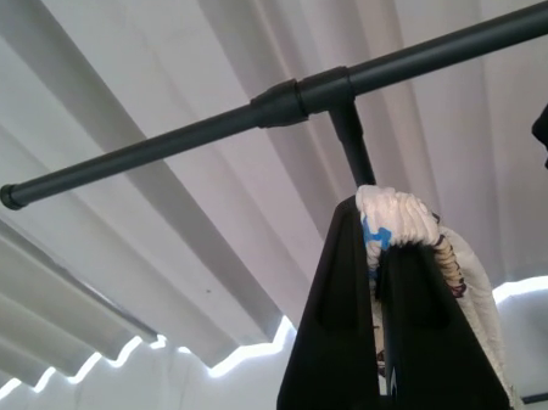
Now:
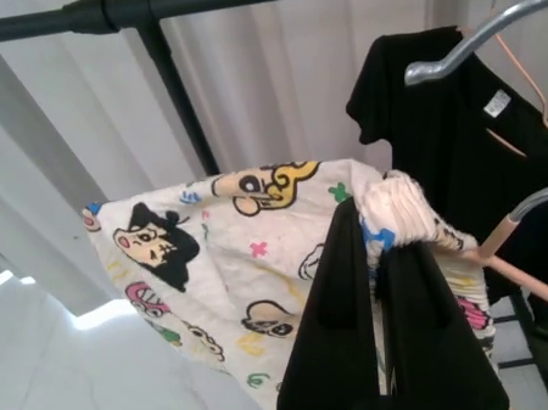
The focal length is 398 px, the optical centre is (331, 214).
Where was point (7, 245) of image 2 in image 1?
[140, 316]
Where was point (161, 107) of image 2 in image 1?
[284, 171]
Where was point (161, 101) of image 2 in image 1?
[284, 165]
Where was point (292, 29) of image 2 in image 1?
hidden
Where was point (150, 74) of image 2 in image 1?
[273, 140]
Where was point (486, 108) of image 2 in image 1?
out of view
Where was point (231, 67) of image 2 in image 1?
hidden
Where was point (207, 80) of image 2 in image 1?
[325, 136]
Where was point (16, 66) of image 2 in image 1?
hidden
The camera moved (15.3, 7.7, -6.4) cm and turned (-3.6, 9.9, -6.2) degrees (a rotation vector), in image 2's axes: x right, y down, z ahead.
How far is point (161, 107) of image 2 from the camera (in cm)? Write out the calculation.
In image 1: (284, 171)
Lens distortion: small
Corrected for the turn = (284, 171) rotated by (3.6, -9.9, 6.2) degrees = (218, 135)
Parallax in x = 218 − 161 = 57 px
Pixels from centre = 218 − 331 = -113 px
Depth = (focal length × move right − pixels from centre × move ahead) / parallax = (398 × 15.3 − (-113) × (-6.4)) / 57 = (6089.4 − 723.2) / 57 = 5366.2 / 57 = 94.1 cm
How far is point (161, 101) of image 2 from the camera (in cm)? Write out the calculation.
In image 1: (284, 165)
Lens distortion: small
Corrected for the turn = (284, 165) rotated by (3.6, -9.9, 6.2) degrees = (219, 128)
Parallax in x = 219 − 161 = 58 px
Pixels from centre = 219 − 331 = -112 px
Depth = (focal length × move right − pixels from centre × move ahead) / parallax = (398 × 15.3 − (-112) × (-6.4)) / 58 = (6089.4 − 716.8) / 58 = 5372.6 / 58 = 92.6 cm
